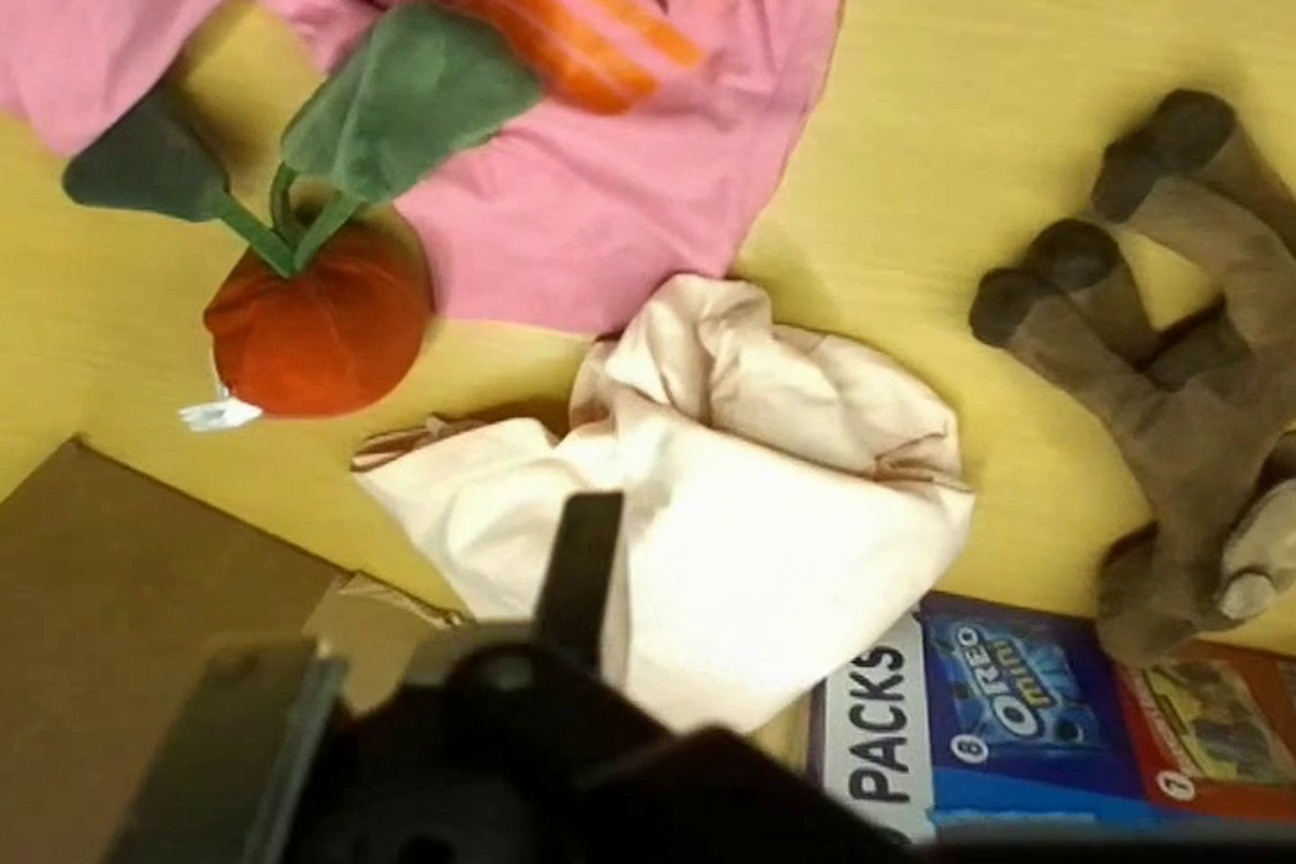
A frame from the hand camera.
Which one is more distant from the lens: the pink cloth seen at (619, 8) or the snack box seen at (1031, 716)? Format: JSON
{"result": "snack box"}
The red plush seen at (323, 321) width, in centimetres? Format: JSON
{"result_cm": 5.7}
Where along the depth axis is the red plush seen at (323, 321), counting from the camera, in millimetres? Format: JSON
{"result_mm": 481}
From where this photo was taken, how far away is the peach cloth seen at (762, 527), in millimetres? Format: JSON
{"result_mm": 508}
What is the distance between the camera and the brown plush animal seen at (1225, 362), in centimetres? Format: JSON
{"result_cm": 47.7}
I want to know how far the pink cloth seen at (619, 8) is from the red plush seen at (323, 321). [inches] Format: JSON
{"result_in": 6.1}
